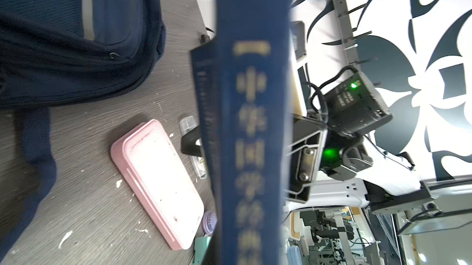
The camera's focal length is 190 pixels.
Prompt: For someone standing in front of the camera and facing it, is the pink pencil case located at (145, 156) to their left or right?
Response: right

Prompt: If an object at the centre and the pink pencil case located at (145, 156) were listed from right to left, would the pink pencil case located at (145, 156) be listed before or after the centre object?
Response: after

